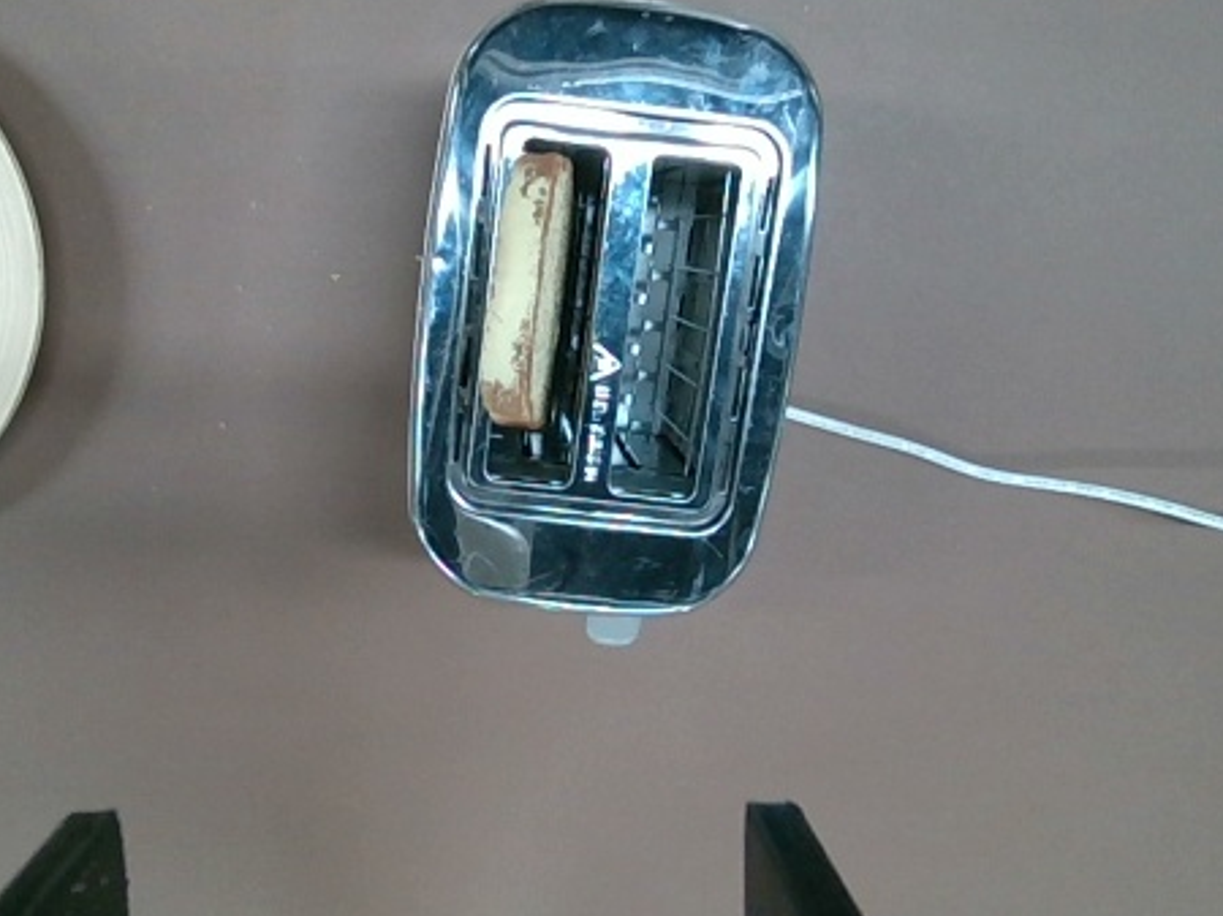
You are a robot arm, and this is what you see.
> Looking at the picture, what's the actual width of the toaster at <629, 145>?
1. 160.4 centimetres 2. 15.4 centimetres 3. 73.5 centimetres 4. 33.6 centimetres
2
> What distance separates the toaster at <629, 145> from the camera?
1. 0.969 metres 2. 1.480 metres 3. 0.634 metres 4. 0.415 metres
4
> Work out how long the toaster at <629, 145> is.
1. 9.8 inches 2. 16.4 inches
1
